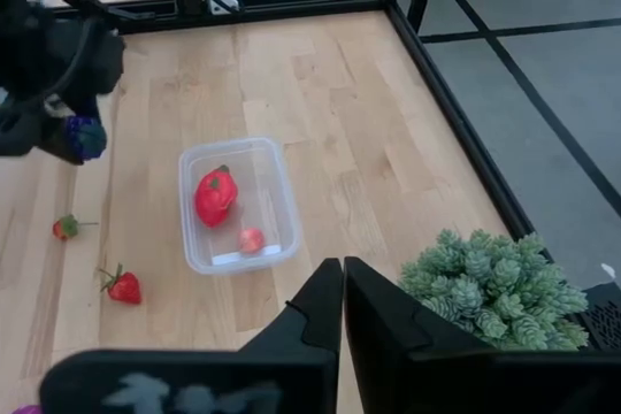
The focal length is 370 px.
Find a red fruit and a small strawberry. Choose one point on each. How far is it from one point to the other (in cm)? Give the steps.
Red fruit: at (216, 191), depth ~ 43.1 cm
Small strawberry: at (122, 285), depth ~ 38.8 cm
Gap in the image plane ~ 13.5 cm
Depth gap = 43.1 - 38.8 = 4.3 cm
Total distance = sqrt(gap in the image plane**2 + depth gap**2) = sqrt(13.5**2 + 4.3**2) = 14.2 cm
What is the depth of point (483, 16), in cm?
224.8
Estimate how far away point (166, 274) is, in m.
0.424
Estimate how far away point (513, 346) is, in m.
0.278
